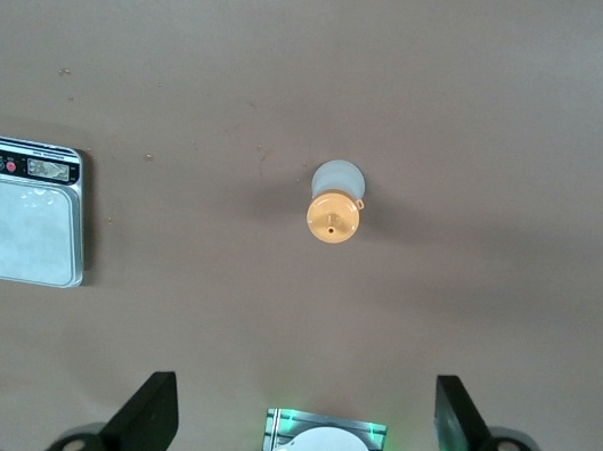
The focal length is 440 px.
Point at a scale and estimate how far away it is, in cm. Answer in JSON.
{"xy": [25, 182], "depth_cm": 58.1}
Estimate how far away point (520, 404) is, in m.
0.691
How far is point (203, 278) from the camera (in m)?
0.645
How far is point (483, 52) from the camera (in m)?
0.540
